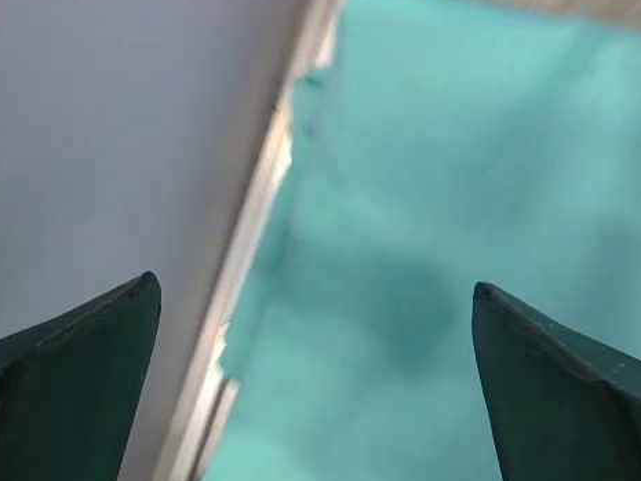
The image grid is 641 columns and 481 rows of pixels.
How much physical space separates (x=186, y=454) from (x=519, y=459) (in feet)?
0.601

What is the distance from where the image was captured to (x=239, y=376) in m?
0.229

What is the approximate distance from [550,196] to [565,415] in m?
0.129

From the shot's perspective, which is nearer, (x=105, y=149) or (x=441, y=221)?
(x=105, y=149)

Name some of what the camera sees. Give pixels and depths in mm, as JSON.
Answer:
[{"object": "metal edge rail", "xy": [269, 170], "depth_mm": 249}]

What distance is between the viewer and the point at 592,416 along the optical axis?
0.257 ft

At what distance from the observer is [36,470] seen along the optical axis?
0.092m

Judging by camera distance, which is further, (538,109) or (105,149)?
(538,109)

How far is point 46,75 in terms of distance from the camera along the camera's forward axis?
0.130 meters

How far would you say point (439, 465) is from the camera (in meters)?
0.203

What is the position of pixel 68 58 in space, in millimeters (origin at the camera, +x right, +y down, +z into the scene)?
(-63, -45, 134)

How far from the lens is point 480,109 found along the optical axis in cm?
19.8

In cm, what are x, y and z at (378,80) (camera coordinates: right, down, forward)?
(2.2, -5.9, 19.9)

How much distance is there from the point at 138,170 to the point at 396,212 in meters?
0.097

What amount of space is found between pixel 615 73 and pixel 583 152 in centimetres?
2.9

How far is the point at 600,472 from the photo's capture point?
0.076 metres

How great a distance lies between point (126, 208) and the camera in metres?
0.181

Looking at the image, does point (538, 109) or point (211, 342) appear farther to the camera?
point (211, 342)
